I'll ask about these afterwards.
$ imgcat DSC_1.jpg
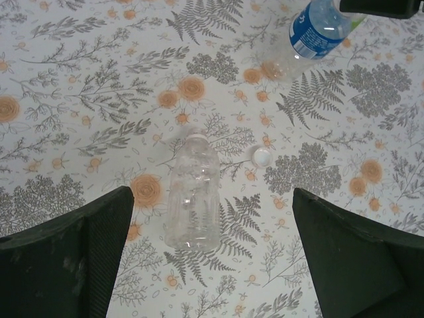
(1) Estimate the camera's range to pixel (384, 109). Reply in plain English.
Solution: Roughly 46.8cm.
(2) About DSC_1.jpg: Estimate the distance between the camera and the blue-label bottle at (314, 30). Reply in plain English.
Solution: I'd say 31.8cm.
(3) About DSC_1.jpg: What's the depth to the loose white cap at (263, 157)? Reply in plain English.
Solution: 39.2cm from the camera.
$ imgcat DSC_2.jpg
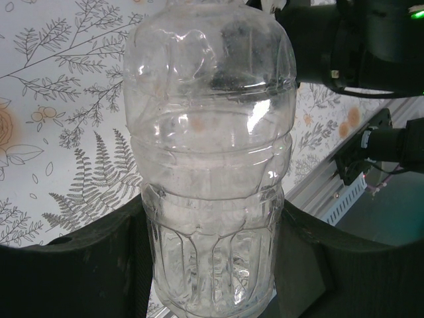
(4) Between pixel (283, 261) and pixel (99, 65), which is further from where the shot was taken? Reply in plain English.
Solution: It's pixel (99, 65).
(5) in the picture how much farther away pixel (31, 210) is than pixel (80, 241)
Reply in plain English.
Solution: Approximately 15.1cm.
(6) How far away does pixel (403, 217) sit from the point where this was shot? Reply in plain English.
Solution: 63.7cm, roughly.
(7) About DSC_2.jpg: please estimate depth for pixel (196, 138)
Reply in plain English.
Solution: I'd say 8.6cm.
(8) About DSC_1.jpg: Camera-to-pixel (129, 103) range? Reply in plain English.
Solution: Estimated at 38.3cm.
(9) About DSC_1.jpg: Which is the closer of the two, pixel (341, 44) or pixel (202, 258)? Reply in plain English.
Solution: Pixel (202, 258) is in front.
